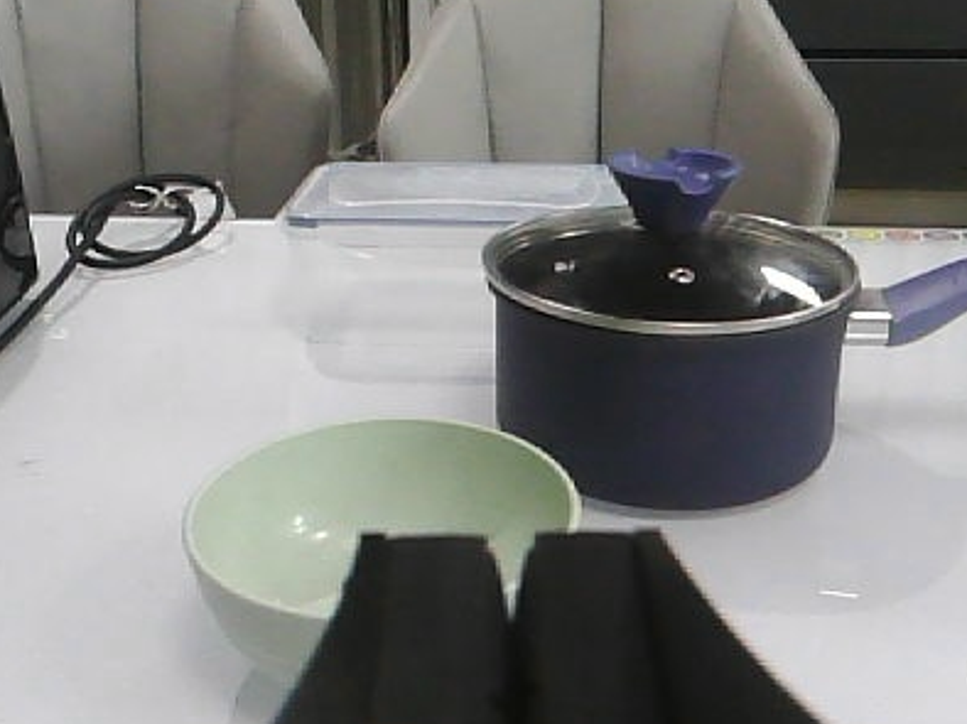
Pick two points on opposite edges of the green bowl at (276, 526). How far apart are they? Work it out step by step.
Physical size ≈ 13.6 cm
Edge pixels: (201, 590), (548, 459)
Size in the image = √((548 − 201)² + (590 − 459)²) = 371 px
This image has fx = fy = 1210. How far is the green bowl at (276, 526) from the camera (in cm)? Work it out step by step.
Depth = focal length × physical size / size in the image = 1210 × 13.6 / 371 = 44.4 cm
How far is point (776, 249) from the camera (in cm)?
58.1
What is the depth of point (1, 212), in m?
0.727
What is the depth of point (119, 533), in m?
0.517
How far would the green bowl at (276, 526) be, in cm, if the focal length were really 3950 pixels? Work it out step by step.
Depth = focal length × physical size / size in the image = 3950 × 13.6 / 371 = 144.8 cm
